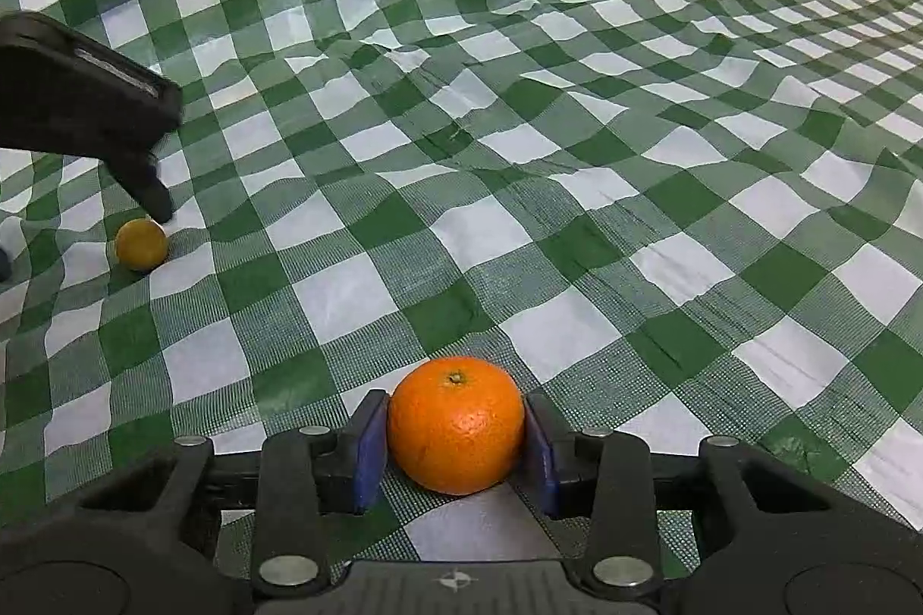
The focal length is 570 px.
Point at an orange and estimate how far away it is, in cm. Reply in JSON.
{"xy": [455, 423], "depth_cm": 12.0}
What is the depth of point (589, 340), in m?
0.183
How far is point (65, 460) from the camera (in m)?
0.166
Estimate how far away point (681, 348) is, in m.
0.174
